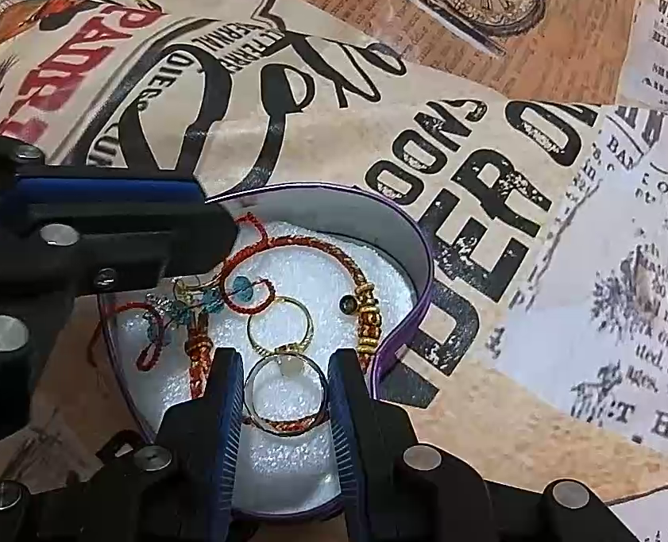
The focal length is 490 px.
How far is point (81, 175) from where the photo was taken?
9.8 centimetres

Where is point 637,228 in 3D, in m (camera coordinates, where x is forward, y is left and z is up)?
(0.195, -0.141, 0.017)

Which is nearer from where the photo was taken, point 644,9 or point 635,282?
point 635,282

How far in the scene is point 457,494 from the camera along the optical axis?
72mm

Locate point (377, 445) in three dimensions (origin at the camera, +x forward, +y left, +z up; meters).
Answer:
(0.087, -0.009, -0.032)

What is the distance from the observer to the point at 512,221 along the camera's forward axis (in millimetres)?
187

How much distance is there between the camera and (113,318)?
0.132m

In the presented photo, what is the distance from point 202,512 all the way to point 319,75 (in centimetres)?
22.4

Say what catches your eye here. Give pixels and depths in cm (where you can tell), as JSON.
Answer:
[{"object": "round tin", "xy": [405, 228], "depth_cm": 14.9}, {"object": "red cord bracelet", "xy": [294, 244]}, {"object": "gold ring", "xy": [279, 324]}]

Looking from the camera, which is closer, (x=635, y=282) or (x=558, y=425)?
(x=558, y=425)

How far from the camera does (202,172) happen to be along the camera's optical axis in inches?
7.24

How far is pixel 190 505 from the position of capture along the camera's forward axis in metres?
0.071

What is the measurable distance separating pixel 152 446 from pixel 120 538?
2.2cm

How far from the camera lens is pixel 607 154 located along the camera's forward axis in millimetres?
214

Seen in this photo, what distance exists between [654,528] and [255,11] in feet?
1.321

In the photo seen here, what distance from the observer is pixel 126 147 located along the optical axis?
0.182m

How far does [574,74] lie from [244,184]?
1.068ft

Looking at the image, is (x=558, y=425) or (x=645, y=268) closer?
(x=558, y=425)
